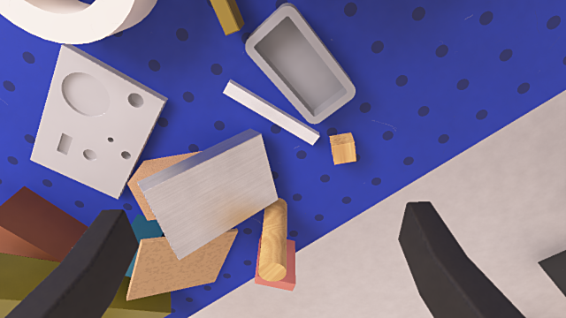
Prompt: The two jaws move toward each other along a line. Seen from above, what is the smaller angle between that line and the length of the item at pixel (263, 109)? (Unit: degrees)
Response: 35 degrees

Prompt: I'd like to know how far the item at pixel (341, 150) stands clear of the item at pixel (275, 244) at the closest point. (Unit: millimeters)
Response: 76 millimetres

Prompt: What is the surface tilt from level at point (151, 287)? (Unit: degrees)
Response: 31 degrees

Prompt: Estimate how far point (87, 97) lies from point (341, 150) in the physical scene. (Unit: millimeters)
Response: 235 millimetres

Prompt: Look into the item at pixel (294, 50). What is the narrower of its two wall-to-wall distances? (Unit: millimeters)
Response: 35 millimetres

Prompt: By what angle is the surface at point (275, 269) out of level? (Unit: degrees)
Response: 0 degrees

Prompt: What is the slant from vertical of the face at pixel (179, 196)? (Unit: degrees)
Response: 53 degrees

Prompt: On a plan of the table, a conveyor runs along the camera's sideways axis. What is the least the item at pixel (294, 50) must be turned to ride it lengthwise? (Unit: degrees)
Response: 49 degrees

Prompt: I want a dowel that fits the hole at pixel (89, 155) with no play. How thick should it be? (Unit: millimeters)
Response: 13 millimetres

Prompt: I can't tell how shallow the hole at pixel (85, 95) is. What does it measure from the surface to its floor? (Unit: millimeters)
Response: 3 millimetres

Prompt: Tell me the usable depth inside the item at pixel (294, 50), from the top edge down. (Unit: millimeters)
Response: 16 millimetres

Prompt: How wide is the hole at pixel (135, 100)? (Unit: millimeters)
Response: 14 millimetres

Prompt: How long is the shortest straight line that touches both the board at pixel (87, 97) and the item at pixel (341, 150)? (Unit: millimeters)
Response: 154 millimetres

